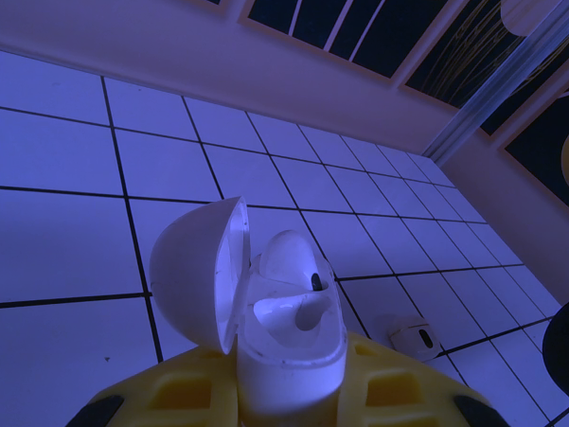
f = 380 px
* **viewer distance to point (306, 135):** 23.9 inches
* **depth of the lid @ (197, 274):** 2.5 inches
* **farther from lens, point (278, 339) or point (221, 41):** point (221, 41)
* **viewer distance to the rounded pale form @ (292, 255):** 3.3 inches
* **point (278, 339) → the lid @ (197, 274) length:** 0.8 inches
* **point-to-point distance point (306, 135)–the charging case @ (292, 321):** 21.8 inches
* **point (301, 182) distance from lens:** 19.6 inches
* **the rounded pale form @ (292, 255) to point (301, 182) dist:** 16.4 inches
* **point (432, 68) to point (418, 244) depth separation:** 6.7 inches
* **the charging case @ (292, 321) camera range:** 2.9 inches
